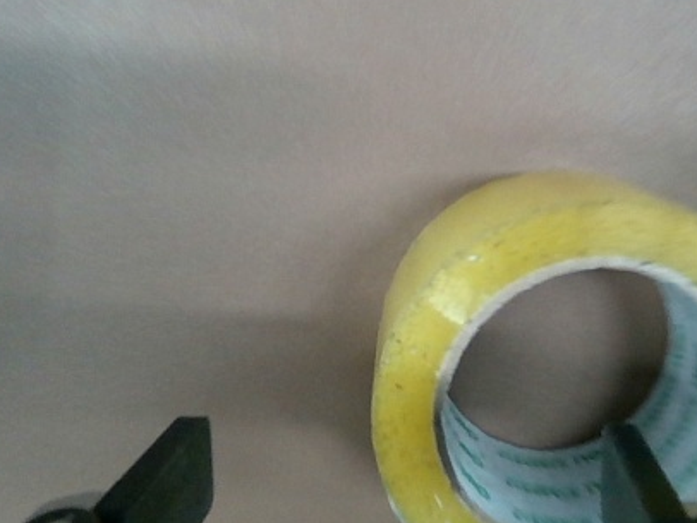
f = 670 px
> How far would the fingers have to move in a straight line to touch the tape? Reply in plain English.
3.4 centimetres.
